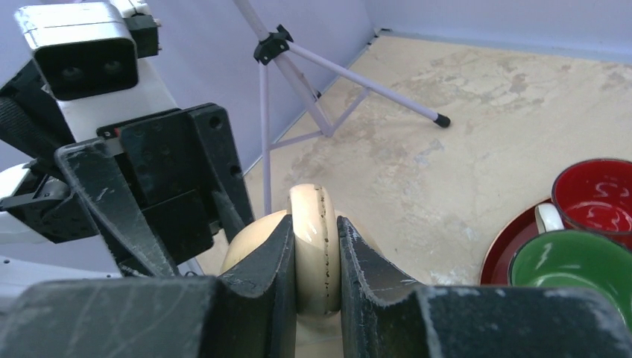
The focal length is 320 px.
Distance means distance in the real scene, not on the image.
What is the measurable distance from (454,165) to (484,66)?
0.233 m

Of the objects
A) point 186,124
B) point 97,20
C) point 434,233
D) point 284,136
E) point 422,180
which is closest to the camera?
point 97,20

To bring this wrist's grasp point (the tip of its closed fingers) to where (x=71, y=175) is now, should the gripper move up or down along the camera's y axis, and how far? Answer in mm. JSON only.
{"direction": "up", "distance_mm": 30}

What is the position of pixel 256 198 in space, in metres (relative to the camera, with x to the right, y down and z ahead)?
(-0.143, 0.033, 0.701)

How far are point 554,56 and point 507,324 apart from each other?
2.239 ft

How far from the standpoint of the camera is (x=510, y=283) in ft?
0.949

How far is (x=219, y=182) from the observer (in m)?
0.193

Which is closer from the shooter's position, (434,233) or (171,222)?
(171,222)

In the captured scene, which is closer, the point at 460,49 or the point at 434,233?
the point at 434,233

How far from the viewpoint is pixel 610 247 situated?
0.884ft

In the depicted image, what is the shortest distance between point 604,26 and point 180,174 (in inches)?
25.72

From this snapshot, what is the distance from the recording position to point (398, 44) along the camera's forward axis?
0.782 metres

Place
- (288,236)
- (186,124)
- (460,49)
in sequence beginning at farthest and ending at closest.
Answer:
(460,49), (186,124), (288,236)

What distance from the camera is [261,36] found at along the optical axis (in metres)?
0.496

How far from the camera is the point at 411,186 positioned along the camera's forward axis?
1.751ft

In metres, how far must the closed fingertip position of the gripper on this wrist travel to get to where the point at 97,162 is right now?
0.118

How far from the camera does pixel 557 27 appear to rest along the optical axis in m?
0.549

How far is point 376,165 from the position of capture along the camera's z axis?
596 mm

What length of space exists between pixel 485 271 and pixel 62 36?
433 mm

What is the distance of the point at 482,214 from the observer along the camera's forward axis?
1.488 ft

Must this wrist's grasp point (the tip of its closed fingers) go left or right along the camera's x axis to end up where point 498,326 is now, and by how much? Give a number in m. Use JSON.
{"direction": "right", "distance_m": 0.019}

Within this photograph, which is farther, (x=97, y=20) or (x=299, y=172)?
(x=299, y=172)

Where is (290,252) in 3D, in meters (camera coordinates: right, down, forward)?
(-0.010, 0.022, 0.101)

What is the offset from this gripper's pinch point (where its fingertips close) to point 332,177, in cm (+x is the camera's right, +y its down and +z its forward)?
(2.3, -3.8, 48.2)

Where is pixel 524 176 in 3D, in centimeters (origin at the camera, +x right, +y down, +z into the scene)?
(28.7, -1.0, 45.6)

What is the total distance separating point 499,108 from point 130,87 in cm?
54.8

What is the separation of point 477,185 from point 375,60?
1.458 feet
